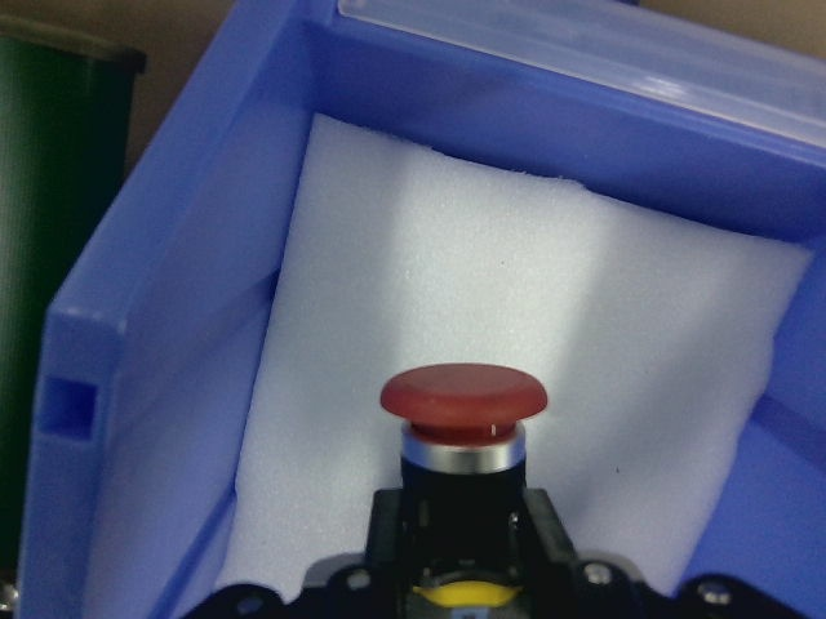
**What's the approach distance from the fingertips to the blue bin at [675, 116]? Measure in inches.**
I'd say 0.4 inches.

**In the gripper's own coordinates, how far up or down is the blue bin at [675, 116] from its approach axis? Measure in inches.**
Go 4.3 inches up.

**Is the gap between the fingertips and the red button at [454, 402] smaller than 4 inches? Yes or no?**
yes

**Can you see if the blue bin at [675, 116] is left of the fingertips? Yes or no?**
no

